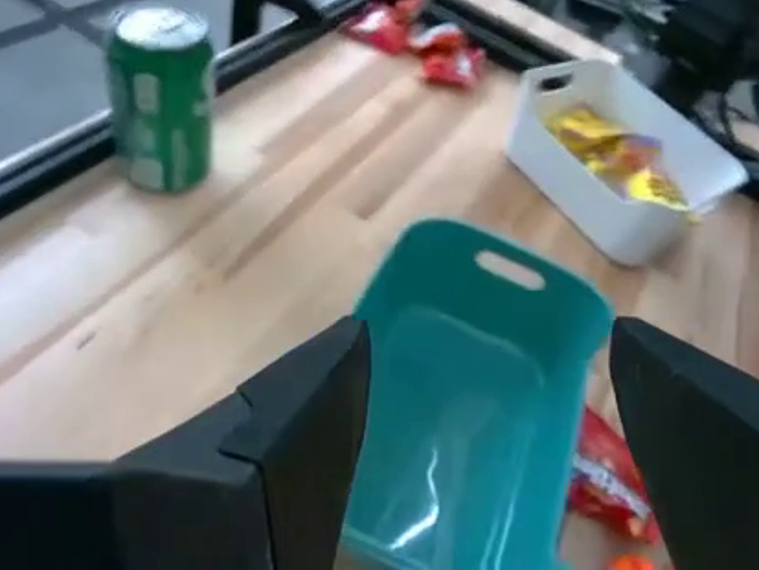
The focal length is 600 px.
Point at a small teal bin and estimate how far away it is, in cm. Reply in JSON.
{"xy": [486, 342], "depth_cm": 42.5}
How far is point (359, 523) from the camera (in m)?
0.32
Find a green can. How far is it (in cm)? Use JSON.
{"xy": [158, 54], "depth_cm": 35.7}
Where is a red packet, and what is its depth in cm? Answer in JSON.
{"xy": [609, 495], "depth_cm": 35.9}
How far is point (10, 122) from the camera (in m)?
1.58
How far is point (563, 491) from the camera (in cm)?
31.1
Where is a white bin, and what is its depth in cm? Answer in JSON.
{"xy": [633, 228], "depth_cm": 49.6}
